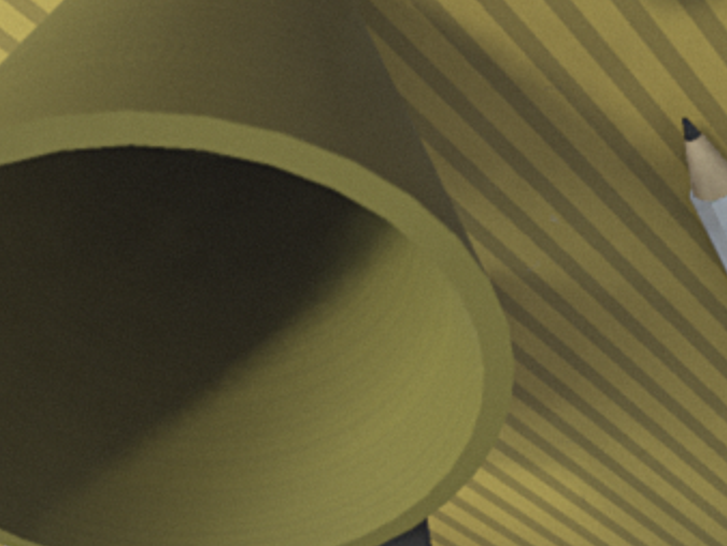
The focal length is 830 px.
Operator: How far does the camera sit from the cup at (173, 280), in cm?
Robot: 13.6 cm
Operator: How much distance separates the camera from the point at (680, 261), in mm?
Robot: 189 mm
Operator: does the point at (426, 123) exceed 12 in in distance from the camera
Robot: nope
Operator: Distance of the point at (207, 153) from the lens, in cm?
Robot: 15.7 cm
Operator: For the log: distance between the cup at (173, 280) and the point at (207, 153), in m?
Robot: 0.032 m
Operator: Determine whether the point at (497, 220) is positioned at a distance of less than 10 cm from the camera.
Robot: nope
